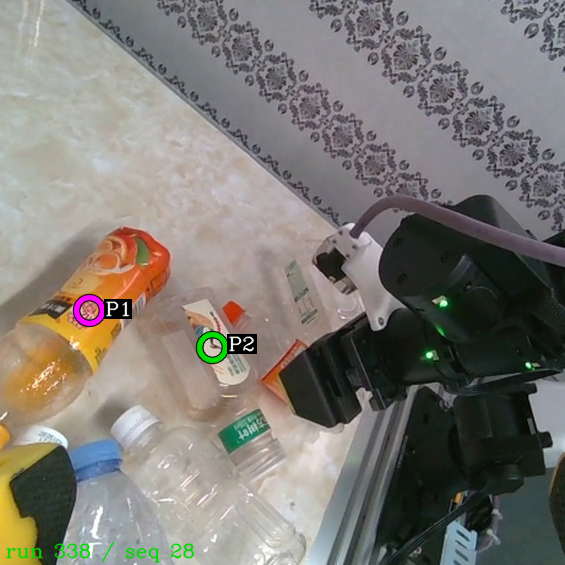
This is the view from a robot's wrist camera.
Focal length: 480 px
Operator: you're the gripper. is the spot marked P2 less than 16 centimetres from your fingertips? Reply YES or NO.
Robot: NO.
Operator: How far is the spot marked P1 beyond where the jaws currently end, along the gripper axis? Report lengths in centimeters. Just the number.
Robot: 23.6
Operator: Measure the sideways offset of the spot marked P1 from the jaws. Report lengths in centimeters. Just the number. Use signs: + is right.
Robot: -16.0
